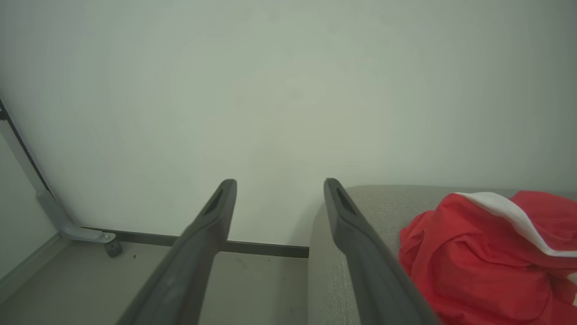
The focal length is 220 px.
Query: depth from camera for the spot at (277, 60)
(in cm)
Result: It's roughly 45.5 cm from the lens.
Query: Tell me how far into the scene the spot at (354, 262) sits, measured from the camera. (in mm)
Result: Depth: 75 mm.
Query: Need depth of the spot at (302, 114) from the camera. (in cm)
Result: Close to 50.4 cm.
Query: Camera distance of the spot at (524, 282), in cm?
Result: I'd estimate 16.2 cm.
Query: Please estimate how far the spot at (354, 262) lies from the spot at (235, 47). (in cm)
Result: Around 50.2 cm.
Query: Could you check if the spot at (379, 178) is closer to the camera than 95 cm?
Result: Yes
